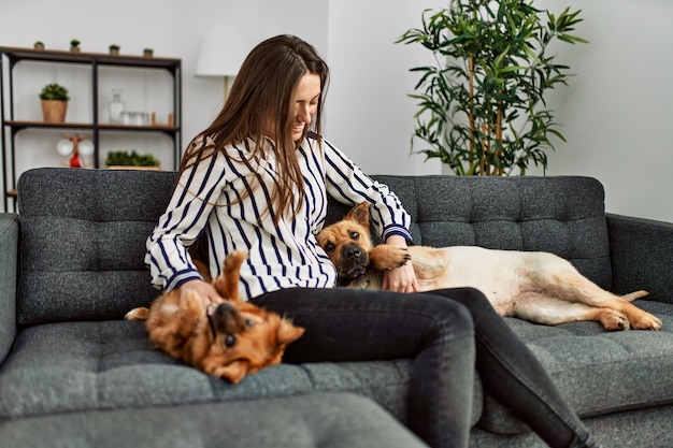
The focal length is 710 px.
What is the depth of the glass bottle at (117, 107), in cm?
571.9
